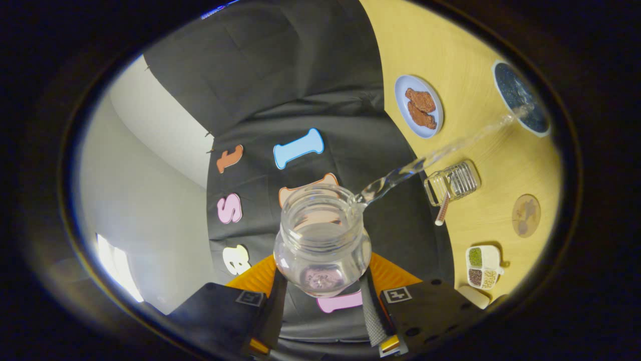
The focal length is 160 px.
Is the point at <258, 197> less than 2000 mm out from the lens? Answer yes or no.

Yes

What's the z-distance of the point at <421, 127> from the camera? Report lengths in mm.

Close to 387 mm.

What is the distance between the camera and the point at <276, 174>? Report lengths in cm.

Roughly 86.8 cm.

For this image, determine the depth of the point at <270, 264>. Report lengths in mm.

Depth: 110 mm.

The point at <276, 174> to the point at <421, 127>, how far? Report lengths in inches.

Around 29.1 in.

